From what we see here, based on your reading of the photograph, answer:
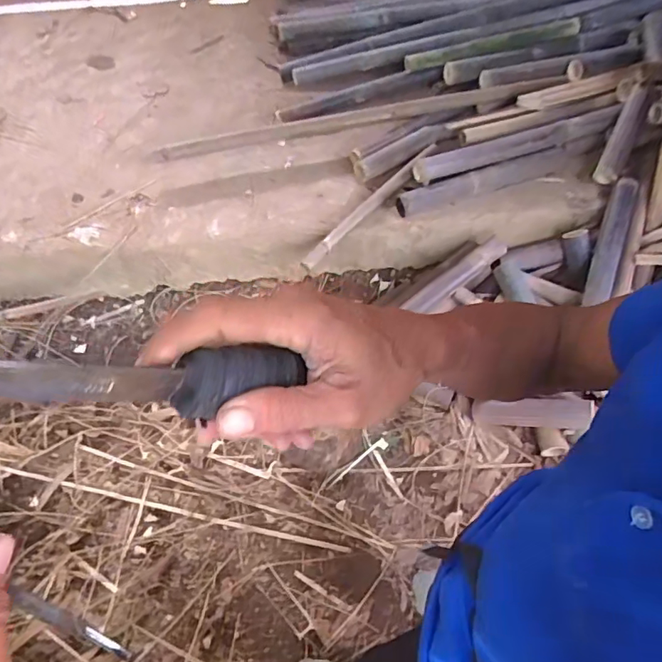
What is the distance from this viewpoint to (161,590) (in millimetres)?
1334

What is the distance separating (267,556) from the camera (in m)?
1.36

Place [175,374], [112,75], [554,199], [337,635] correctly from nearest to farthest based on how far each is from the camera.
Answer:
[175,374]
[337,635]
[554,199]
[112,75]

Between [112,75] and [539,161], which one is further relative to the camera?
[112,75]

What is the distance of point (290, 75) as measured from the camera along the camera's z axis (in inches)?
77.16

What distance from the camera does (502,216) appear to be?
161.5 centimetres

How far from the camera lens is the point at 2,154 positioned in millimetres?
1861

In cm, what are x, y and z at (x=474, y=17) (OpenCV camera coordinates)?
(57.0, -124.7, 201.0)

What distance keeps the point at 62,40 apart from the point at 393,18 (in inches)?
55.99

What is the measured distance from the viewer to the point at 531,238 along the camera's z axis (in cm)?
166.8

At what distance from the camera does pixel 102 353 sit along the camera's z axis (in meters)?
1.75

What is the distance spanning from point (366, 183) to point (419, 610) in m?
1.28

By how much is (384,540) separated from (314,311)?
1.26 meters

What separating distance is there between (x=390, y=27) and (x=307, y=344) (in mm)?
2129

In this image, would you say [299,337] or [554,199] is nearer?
[299,337]

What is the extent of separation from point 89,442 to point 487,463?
46.69 inches

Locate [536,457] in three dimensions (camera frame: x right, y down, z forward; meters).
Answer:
(0.584, 0.359, 1.436)

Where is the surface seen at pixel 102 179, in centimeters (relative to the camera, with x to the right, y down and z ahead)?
(-79.6, -52.6, 175.7)

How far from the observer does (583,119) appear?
168.5cm

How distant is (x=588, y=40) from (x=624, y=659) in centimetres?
221.1

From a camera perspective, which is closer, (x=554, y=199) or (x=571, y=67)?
(x=554, y=199)

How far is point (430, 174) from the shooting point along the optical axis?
5.290ft

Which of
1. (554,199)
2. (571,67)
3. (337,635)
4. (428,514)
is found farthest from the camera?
(571,67)
